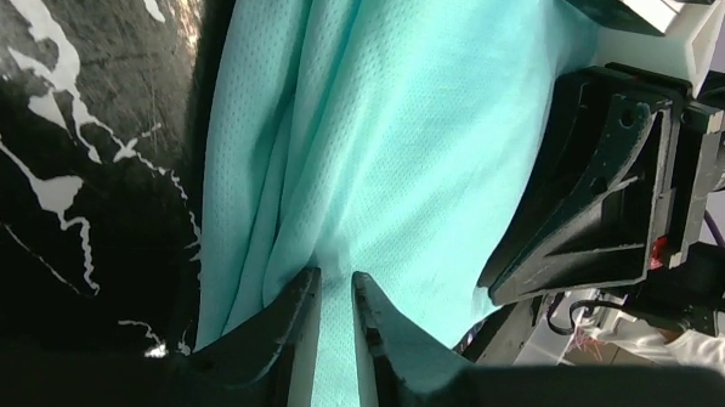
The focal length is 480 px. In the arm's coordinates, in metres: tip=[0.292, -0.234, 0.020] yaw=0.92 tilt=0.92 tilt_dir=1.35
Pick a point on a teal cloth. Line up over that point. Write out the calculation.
Teal cloth: at (394, 56)
Spot straight below the gripper: (326, 282)
Gap right in the picture ≈ 0.020 m
Gap up in the picture ≈ 0.067 m
Picture right, in the arm's axes = (cos(yaw), sin(yaw)) = (cos(0.92), sin(0.92)) = (0.606, 0.796)
Picture up, in the arm's axes = (-sin(yaw), cos(yaw)) = (-0.796, 0.606)
Move = gap right * picture right + gap up * picture up = 0.020 * (0.606, 0.796) + 0.067 * (-0.796, 0.606) = (-0.041, 0.057) m
Goal = tip + move = (0.292, -0.234) + (-0.041, 0.057) = (0.251, -0.177) m
Distance to move = sqrt((-0.041)^2 + 0.057^2) = 0.070 m
Lined up before the move (within 0.02 m)? 0.070 >= 0.02, so no
